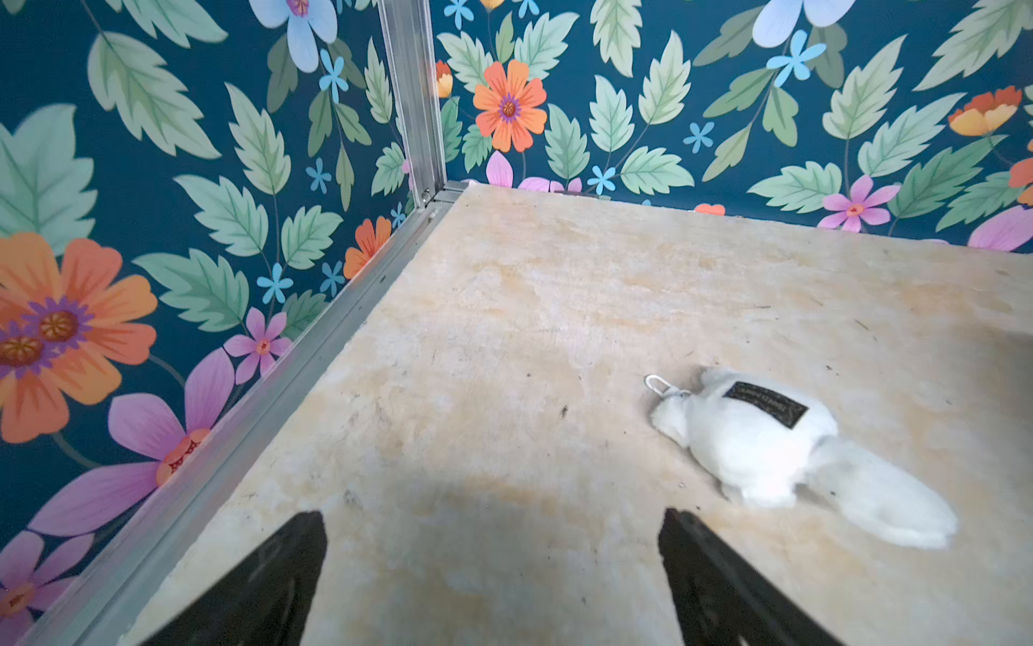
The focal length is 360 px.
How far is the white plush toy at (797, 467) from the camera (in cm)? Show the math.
True size ≈ 4.8 cm
Endpoints: (787, 506), (816, 399)
Apparent size = √((816 − 787)² + (506 − 399)²) = 111 px
Distance from the camera = focal length × true size / apparent size = 360 × 4.8 / 111 = 15.6 cm
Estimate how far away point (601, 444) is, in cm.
20.5
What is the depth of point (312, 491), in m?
0.194
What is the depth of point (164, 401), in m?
0.241
